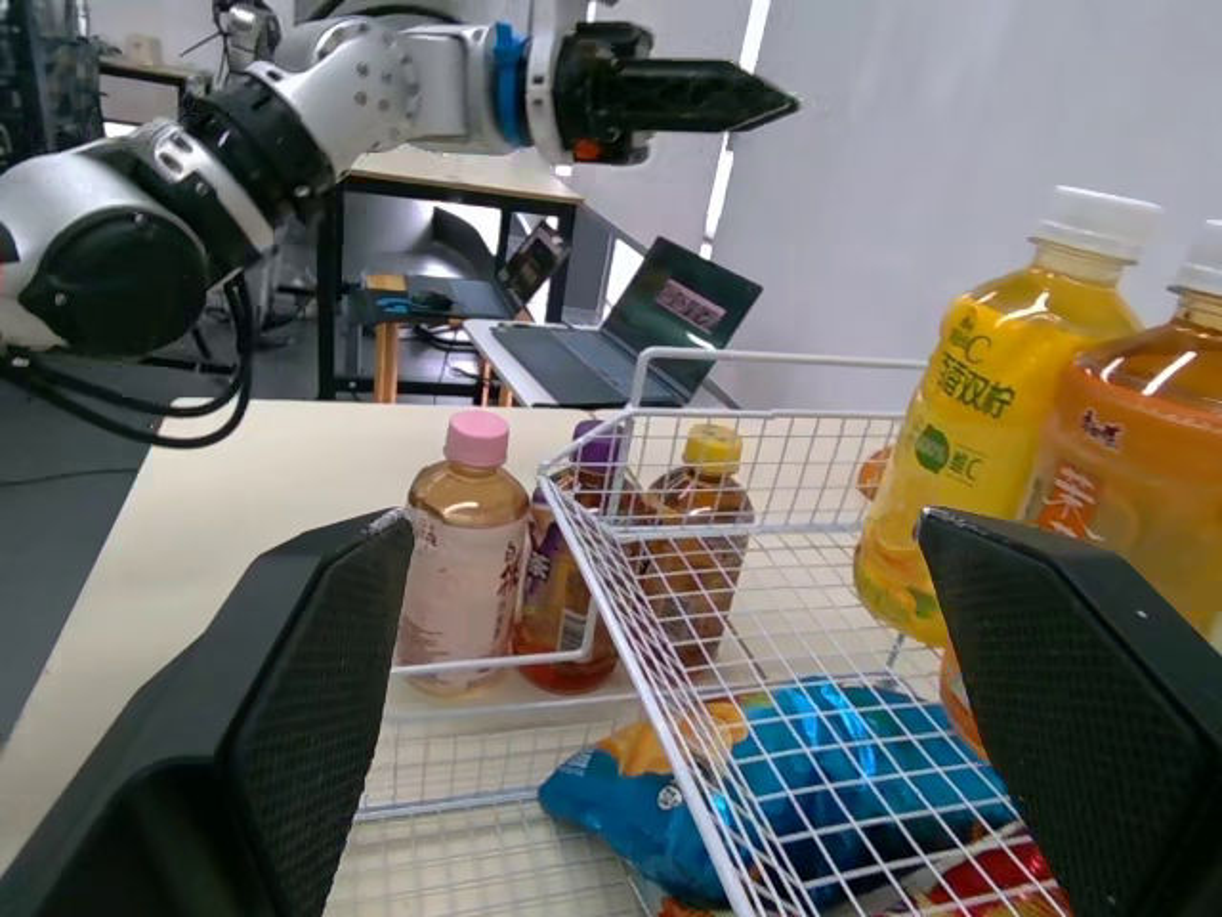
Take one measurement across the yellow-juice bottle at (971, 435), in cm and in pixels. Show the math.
True size ≈ 16.8 cm
Edges: (868, 606), (1116, 198)
Apparent size = √((1116 - 868)² + (606 - 198)²) = 477 px
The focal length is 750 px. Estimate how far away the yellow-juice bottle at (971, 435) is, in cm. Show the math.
Distance = focal length × true size / apparent size = 750 × 16.8 / 477 = 26.4 cm
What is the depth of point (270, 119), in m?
0.310
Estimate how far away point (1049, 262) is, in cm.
23.7
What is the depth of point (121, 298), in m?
0.279
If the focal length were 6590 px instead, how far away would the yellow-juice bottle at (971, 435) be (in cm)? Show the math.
Distance = focal length × true size / apparent size = 6590 × 16.8 / 477 = 232.1 cm
